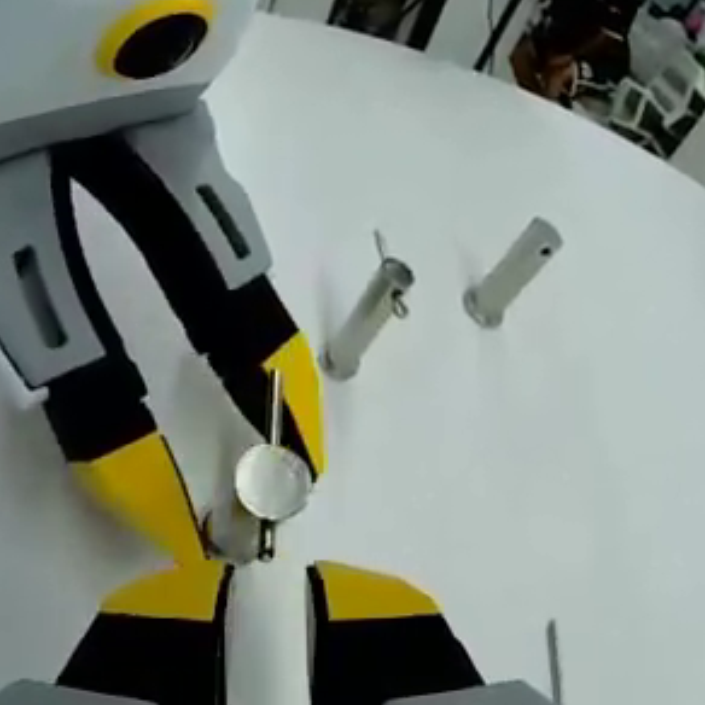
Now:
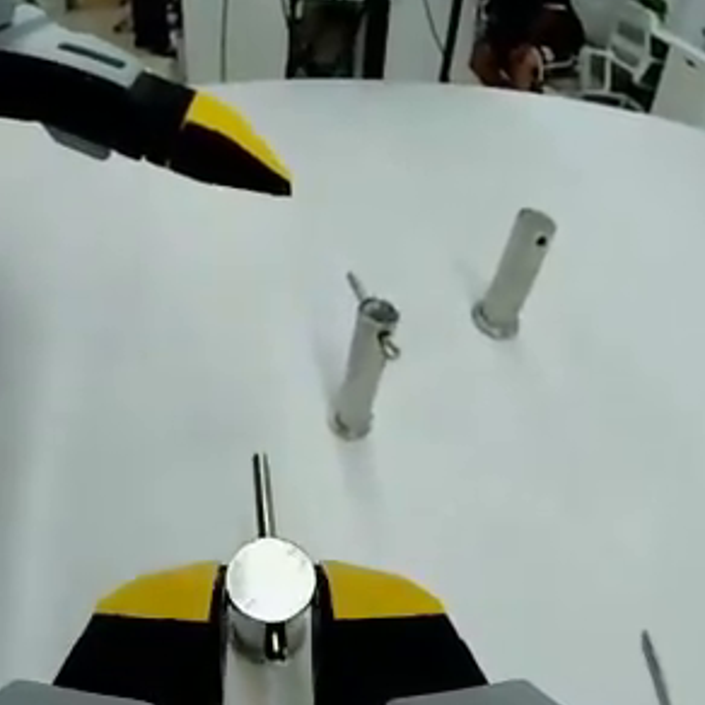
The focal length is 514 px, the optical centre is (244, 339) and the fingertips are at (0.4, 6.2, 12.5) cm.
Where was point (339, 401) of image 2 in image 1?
[333, 341]
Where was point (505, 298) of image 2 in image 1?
[499, 291]
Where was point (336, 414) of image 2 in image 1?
[327, 351]
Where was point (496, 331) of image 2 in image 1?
[481, 318]
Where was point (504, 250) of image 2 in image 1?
[509, 249]
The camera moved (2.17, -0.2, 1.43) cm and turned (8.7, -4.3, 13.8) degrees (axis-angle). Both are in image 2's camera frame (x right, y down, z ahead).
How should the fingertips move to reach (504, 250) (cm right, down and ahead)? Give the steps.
In image 1: (509, 249)
Lens distortion: too large to triangulate
Estimated depth ≈ 21.5 cm
Right of the camera ≈ 12.1 cm
Down from the camera ≈ -4.2 cm
From the fingertips = (right, down, depth) - fingertips = (12.1, -4.2, 21.5) - (0.4, 6.2, 12.5) = (11.7, -10.4, 9.0) cm
Between the fingers? no
